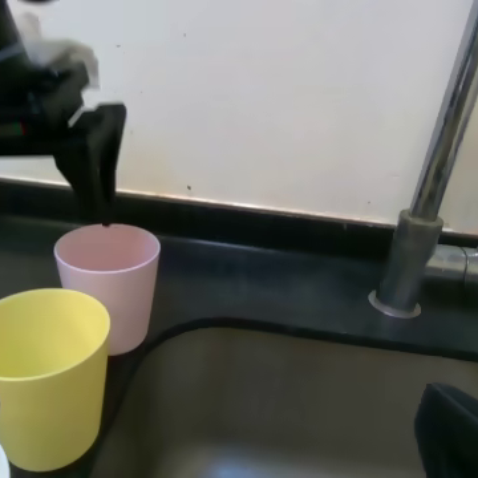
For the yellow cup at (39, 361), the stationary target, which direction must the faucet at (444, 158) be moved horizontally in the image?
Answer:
Left.
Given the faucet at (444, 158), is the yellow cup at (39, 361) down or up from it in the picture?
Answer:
Down.
